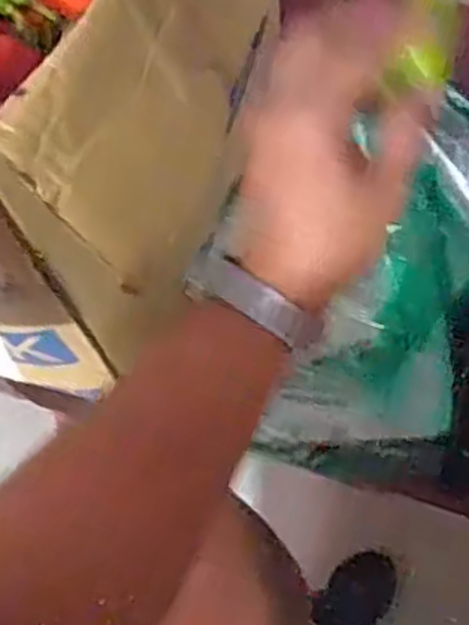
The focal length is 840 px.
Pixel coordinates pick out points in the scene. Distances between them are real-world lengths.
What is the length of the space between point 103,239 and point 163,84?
3.36 inches

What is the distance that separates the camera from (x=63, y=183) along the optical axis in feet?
1.306

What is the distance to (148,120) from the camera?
1.428 ft

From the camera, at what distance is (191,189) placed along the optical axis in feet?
1.561

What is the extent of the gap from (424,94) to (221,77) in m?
0.139

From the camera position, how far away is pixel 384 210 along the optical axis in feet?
1.191

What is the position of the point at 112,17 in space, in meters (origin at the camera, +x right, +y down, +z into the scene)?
(-0.055, -0.135, 0.392)

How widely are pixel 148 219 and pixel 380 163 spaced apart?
149mm

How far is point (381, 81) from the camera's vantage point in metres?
0.349

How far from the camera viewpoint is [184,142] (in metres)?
0.463

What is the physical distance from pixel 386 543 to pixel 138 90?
2.173 feet

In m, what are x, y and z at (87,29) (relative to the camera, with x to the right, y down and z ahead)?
(-0.065, -0.126, 0.383)

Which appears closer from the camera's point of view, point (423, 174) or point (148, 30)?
point (148, 30)

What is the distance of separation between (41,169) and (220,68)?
0.133 metres

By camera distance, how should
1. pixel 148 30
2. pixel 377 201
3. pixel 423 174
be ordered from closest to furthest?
pixel 377 201, pixel 148 30, pixel 423 174

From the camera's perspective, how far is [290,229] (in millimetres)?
354

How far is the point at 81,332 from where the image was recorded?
0.510m

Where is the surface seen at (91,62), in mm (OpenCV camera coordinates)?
(-64, -113, 390)

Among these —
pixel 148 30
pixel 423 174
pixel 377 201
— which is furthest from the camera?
pixel 423 174

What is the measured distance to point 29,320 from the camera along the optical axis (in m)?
0.496

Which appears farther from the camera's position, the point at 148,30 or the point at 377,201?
the point at 148,30
